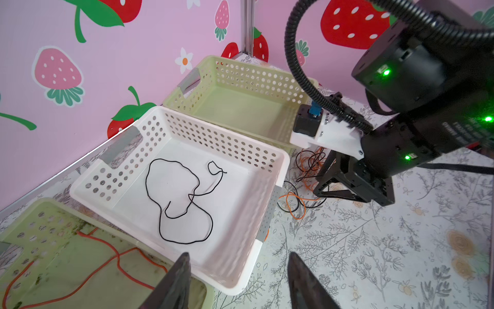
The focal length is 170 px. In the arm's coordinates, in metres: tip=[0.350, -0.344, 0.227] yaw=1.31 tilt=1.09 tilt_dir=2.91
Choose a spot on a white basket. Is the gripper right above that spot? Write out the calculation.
White basket: at (179, 137)
Spot straight below the gripper: (243, 279)
Gap right in the image ≈ -0.150 m
Gap up in the image ≈ 0.271 m
Image right, in the arm's axes = (cos(yaw), sin(yaw)) = (cos(1.31), sin(1.31)) = (0.258, 0.966)
Image up, in the arm's axes = (-sin(yaw), cos(yaw)) = (-0.966, 0.258)
Move = gap right × image right + gap up × image up = -0.150 × (0.258, 0.966) + 0.271 × (-0.966, 0.258) = (-0.300, -0.075) m
Goal = tip + move = (0.350, -0.344) + (-0.300, -0.075) = (0.050, -0.419) m
Distance to move = √((-0.300)² + (-0.075)²) = 0.309 m
Lined up (within 0.02 m)? 0.309 ≥ 0.02, so no
